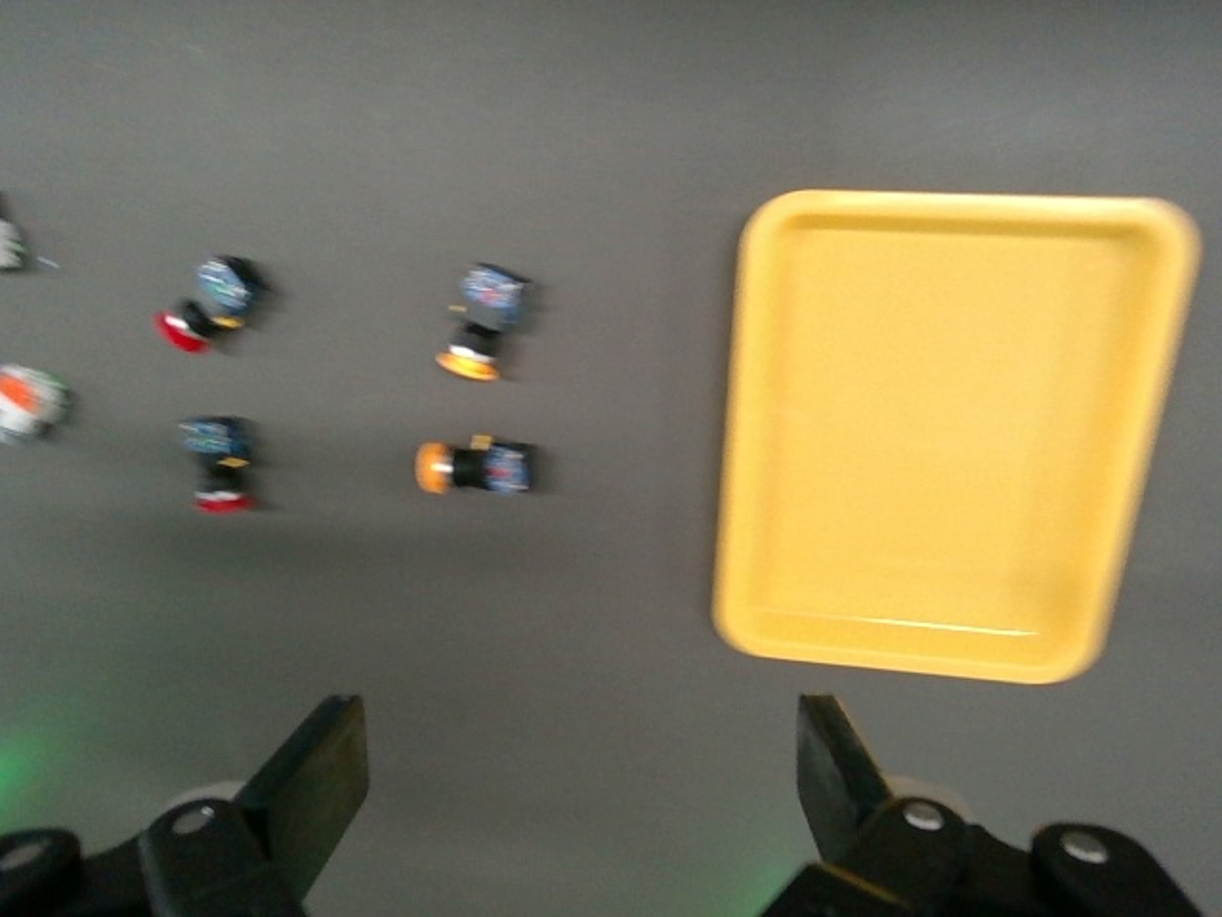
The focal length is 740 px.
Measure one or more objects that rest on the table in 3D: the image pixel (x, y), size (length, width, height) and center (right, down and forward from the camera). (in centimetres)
- yellow plastic tray: [944, 411]; [32.9, 27.3, 3.5]; [21.7, -0.6, 50.3] cm
- small toy figure: [493, 297]; [7.9, 4.3, 3.0]; [-8.9, -9.8, 53.2] cm
- small toy figure: [230, 285]; [8.1, 4.4, 3.0]; [-30.3, -11.7, 56.5] cm
- small toy figure: [493, 465]; [9.9, 3.8, 3.1]; [-10.7, 0.5, 56.7] cm
- small toy figure: [222, 444]; [7.9, 4.4, 2.8]; [-31.6, 0.4, 60.6] cm

